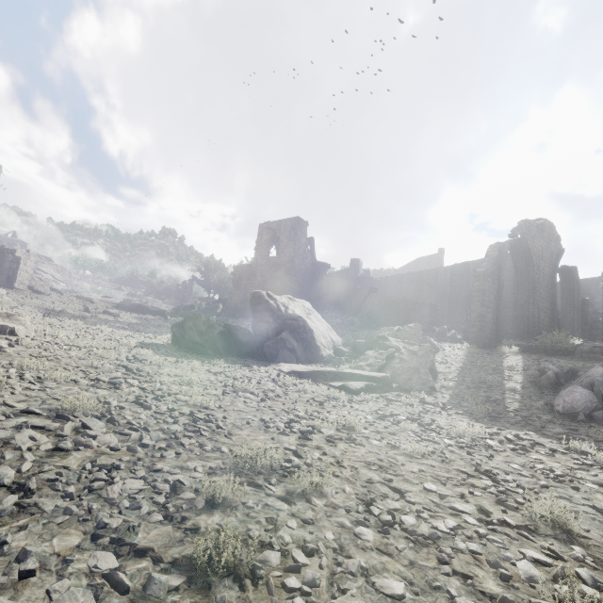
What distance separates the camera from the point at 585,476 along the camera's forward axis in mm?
3713

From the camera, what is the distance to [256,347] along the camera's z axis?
14.2m

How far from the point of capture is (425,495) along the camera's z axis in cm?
284

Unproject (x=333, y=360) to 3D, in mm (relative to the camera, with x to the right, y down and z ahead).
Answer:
(1507, 2811, 14391)

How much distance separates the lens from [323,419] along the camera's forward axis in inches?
206

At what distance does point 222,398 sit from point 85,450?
3.31 metres

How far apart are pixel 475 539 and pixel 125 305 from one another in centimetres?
3766

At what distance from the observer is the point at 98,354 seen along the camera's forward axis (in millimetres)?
7805

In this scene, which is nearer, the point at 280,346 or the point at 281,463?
the point at 281,463

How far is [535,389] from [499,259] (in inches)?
360

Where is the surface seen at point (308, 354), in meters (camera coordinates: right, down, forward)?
(0.34, 2.57, 14.58)

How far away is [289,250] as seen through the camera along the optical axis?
106ft

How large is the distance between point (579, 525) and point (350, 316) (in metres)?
22.8

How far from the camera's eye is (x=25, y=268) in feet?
77.1

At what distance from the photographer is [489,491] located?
119 inches

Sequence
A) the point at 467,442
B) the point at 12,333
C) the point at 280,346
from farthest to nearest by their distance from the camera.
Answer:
the point at 280,346
the point at 12,333
the point at 467,442

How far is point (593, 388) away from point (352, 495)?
8477 millimetres

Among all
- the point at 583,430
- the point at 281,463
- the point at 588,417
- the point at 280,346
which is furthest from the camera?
the point at 280,346

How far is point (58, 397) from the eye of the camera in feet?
12.7

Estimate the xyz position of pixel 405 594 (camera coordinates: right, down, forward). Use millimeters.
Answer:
(548, 1541, 1588)

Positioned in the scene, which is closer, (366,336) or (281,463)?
(281,463)

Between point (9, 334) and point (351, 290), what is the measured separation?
74.1ft

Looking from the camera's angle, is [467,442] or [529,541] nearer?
[529,541]
